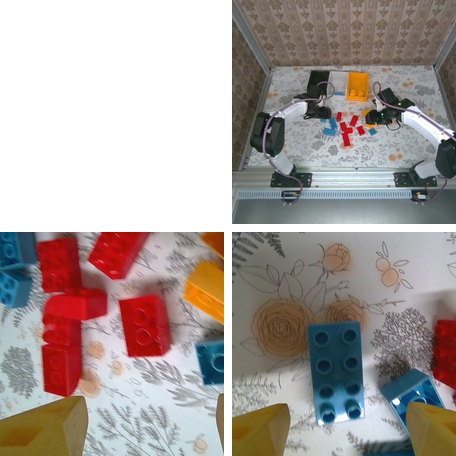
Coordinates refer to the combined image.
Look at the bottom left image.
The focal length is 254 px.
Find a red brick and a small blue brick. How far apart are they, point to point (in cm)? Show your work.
Red brick: pixel (144, 325), depth ≈ 19.5 cm
Small blue brick: pixel (220, 361), depth ≈ 17.8 cm
Offset across the image ≈ 5.9 cm
Depth offset = 19.5 − 17.8 = 1.7 cm
Total distance = √(offset across the image² + depth offset²) = √(5.9² + 1.7²) = 6.1 cm
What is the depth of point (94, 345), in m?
0.245
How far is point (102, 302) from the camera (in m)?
0.224
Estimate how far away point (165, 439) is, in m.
0.228
